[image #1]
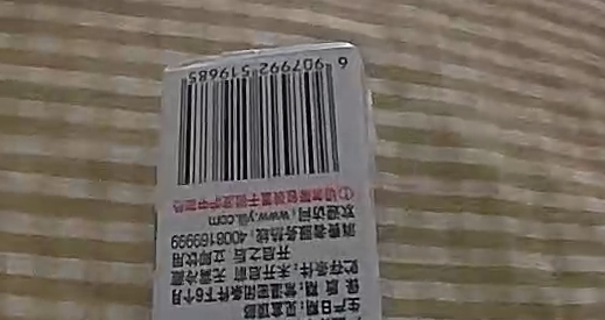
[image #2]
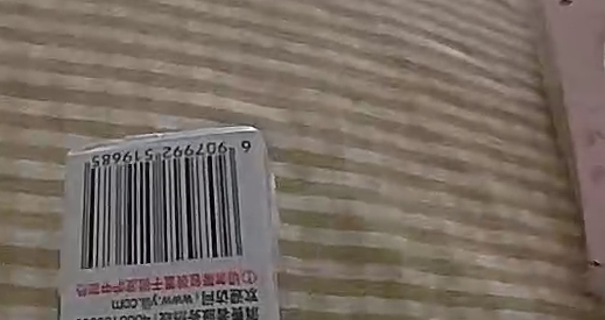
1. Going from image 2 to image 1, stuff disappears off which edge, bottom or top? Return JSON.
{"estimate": "top"}
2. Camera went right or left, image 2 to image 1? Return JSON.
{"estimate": "left"}
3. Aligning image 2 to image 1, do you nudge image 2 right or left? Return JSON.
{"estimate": "right"}
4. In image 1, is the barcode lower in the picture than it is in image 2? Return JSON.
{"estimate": "no"}
